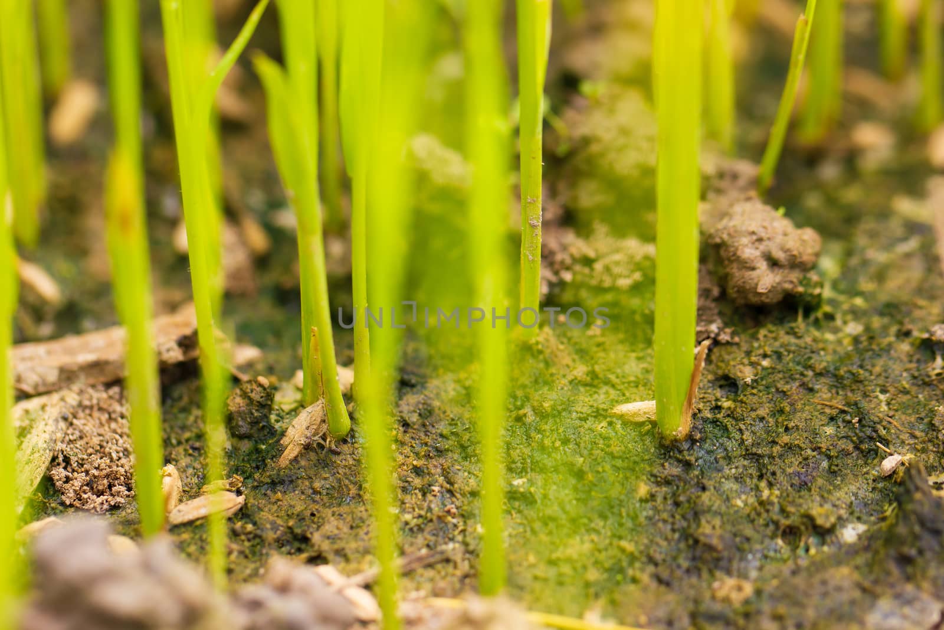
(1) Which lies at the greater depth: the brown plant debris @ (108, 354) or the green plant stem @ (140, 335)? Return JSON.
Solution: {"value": "brown plant debris"}
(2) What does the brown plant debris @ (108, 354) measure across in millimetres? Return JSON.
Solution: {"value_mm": 7}
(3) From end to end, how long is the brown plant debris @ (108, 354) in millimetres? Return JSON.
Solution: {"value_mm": 31}
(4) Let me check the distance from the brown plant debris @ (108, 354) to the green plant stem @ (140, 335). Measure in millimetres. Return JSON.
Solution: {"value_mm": 46}
